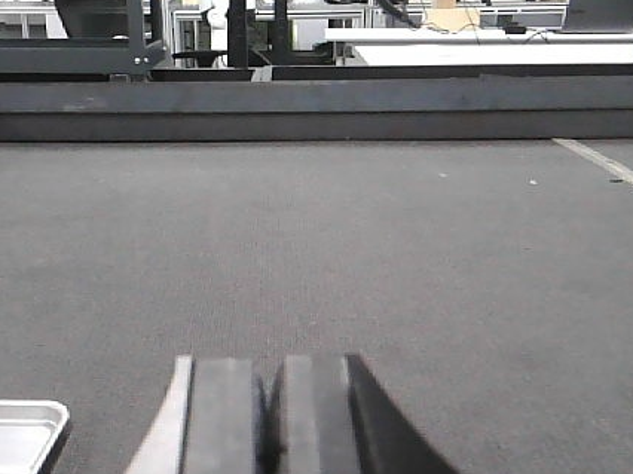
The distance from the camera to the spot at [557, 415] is 41.4 centimetres.
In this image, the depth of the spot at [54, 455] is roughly 36.6 centimetres.
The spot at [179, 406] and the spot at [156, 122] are 92.4 centimetres apart.
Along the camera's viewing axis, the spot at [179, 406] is 9.7 centimetres out.
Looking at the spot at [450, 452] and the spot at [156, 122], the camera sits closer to the spot at [450, 452].
